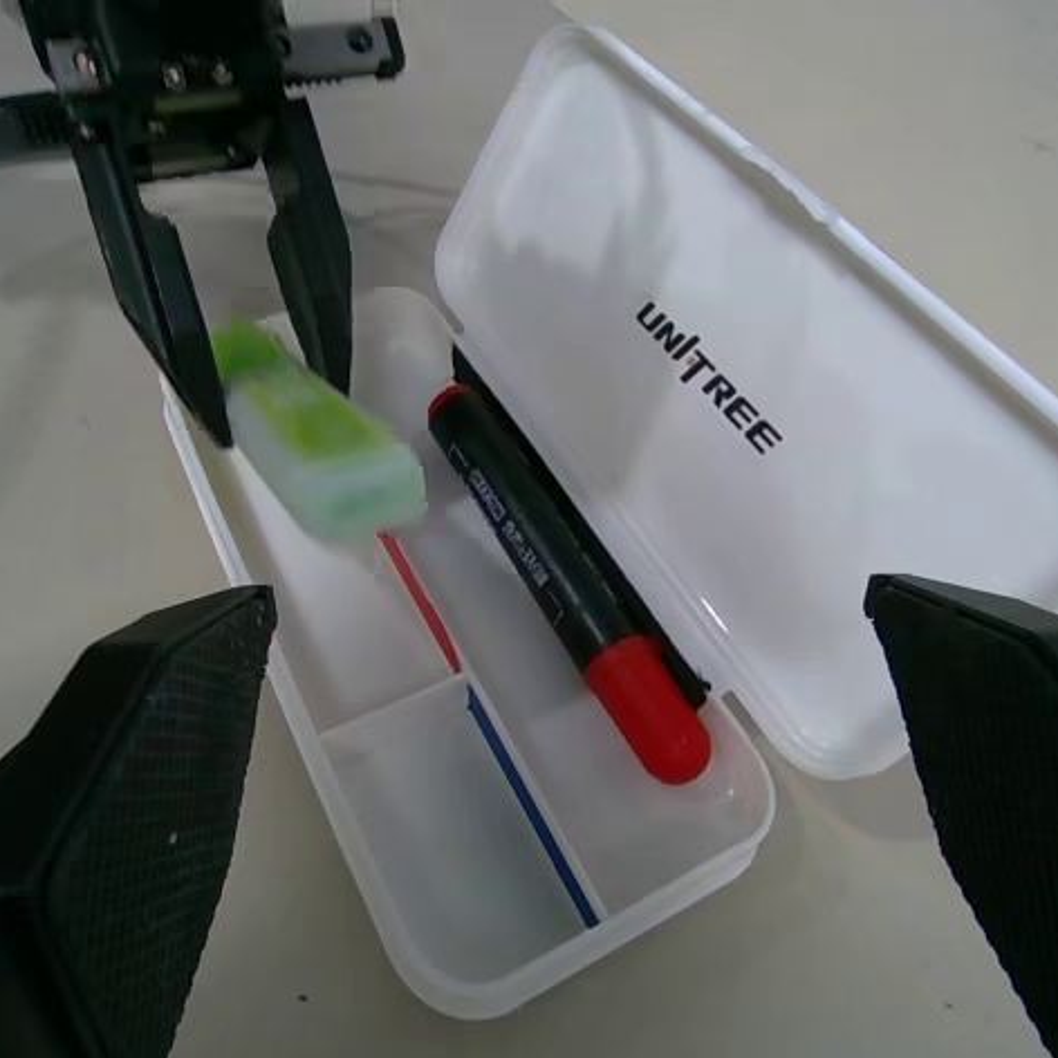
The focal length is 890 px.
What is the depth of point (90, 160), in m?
0.18
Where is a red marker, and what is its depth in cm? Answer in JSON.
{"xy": [619, 662], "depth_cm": 20.0}
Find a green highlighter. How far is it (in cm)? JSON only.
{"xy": [330, 460], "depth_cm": 17.6}
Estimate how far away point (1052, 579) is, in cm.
16.2
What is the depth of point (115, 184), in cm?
18.4
